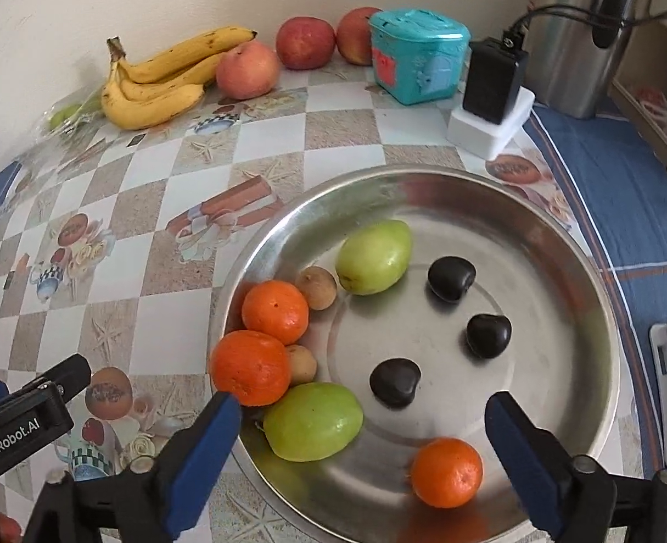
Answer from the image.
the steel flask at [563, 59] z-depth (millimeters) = 251
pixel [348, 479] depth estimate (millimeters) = 153
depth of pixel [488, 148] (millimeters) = 246
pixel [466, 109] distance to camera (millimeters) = 244
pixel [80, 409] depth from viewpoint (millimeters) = 187
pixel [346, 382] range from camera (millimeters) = 182
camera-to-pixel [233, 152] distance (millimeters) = 288
